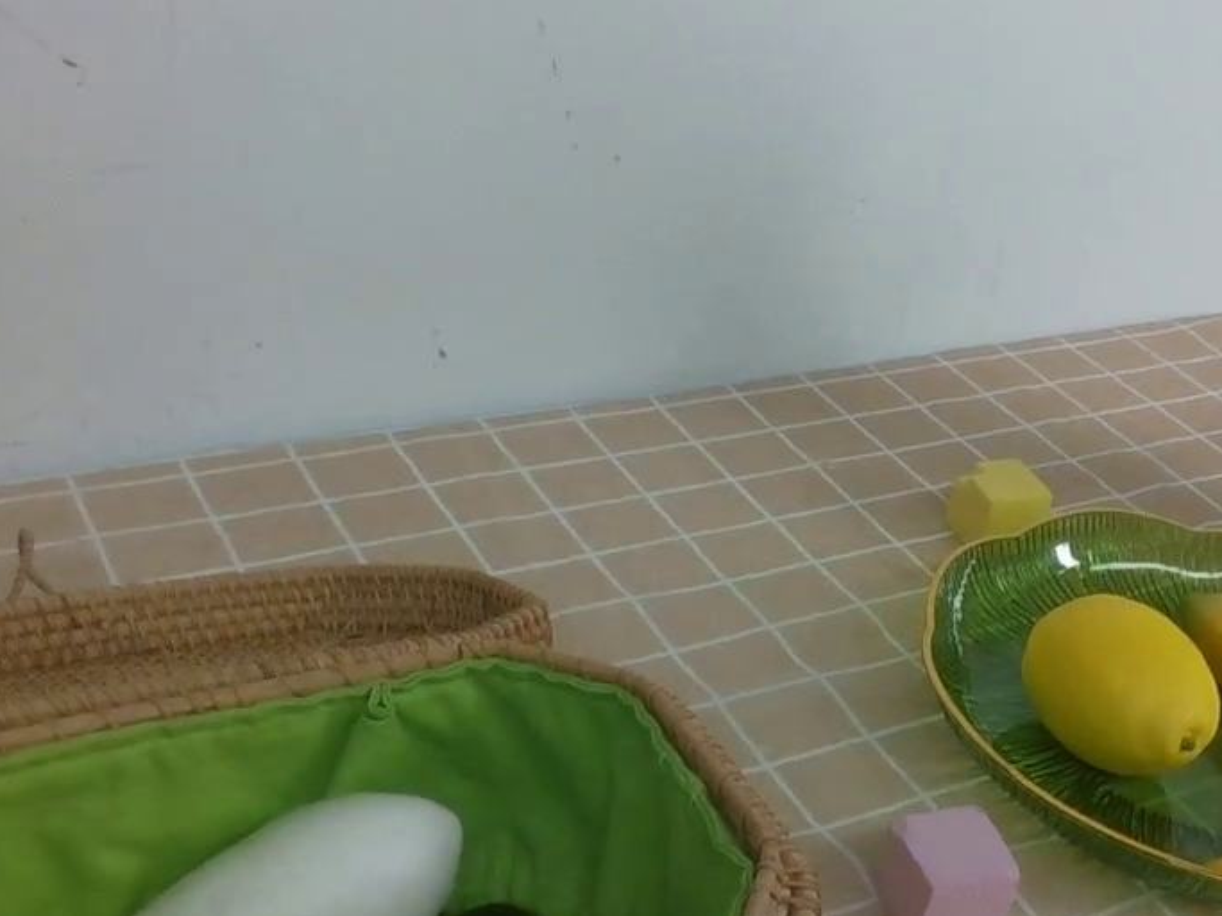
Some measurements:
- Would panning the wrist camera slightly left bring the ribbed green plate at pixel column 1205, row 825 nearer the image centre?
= no
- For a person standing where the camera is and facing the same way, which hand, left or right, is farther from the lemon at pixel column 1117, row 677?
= left
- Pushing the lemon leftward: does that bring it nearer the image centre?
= yes
